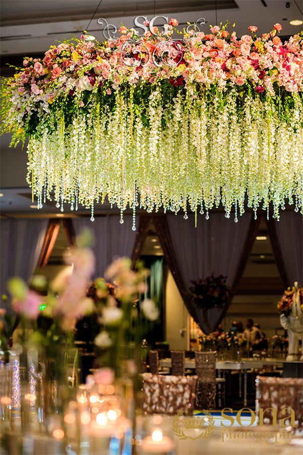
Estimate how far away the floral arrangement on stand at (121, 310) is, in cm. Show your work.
Edges: (115, 260), (139, 372)
Actual size ≈ 39.0 cm
Apparent size = √((139 - 115)² + (372 - 260)²) = 115 px
Focal length ≈ 630 px
Distance from the camera = focal length × actual size / apparent size = 630 × 39.0 / 115 = 213.7 cm
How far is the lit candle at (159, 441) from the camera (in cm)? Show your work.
Edges: (141, 444), (174, 444)
Actual size ≈ 13.6 cm
Apparent size = 174 - 141 = 33 px
Distance from the camera = focal length × actual size / apparent size = 630 × 13.6 / 33 = 259.6 cm
